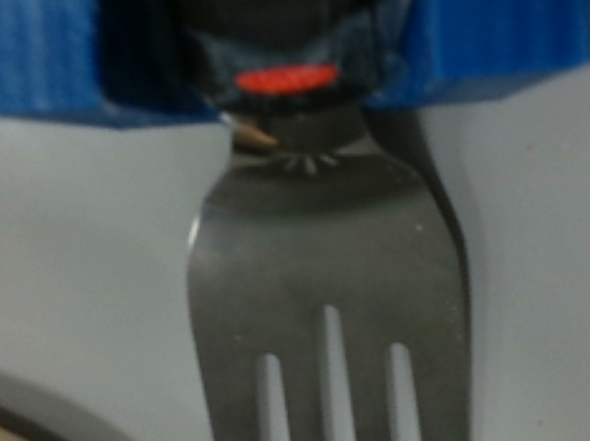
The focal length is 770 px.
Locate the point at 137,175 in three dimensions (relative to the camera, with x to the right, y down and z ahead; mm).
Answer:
(-24, -7, 116)

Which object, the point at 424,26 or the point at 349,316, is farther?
the point at 349,316

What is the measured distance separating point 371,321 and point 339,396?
0.055ft

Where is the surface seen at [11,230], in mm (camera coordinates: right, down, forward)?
(-44, 2, 121)

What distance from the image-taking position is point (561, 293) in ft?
0.394

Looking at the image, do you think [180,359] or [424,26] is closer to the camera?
[424,26]

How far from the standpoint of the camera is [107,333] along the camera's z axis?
12.7cm

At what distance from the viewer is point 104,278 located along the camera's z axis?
4.85 inches

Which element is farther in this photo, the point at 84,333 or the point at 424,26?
the point at 84,333

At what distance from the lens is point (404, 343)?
4.77 inches

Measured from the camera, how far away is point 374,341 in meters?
0.121

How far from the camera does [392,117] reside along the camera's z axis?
0.111 metres

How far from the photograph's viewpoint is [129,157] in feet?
0.379

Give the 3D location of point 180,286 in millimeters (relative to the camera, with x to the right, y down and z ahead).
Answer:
(-18, 10, 123)

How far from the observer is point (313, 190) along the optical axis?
0.107 metres

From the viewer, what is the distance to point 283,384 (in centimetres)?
12.7

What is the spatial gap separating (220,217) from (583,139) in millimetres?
53

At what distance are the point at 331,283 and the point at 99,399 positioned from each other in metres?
0.047

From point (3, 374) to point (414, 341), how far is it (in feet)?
0.225

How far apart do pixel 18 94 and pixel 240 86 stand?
0.069 feet
